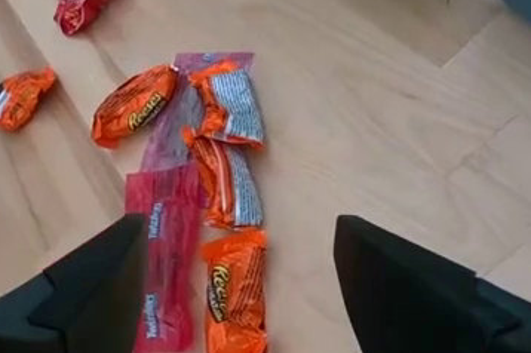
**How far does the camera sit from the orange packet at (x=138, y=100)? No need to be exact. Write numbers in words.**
thirty-four centimetres

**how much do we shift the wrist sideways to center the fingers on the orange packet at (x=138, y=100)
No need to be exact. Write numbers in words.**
five centimetres to the left

